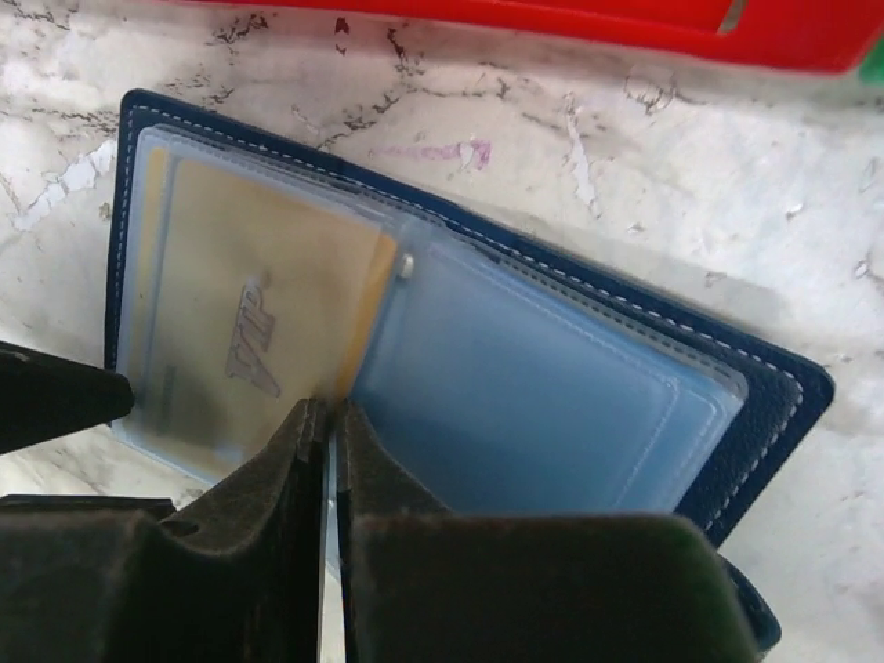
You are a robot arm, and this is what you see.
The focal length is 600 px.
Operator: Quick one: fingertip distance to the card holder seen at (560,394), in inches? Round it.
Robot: 2 in
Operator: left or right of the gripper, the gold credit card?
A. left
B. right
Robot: A.
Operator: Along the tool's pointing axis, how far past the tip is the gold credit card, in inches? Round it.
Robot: 1 in
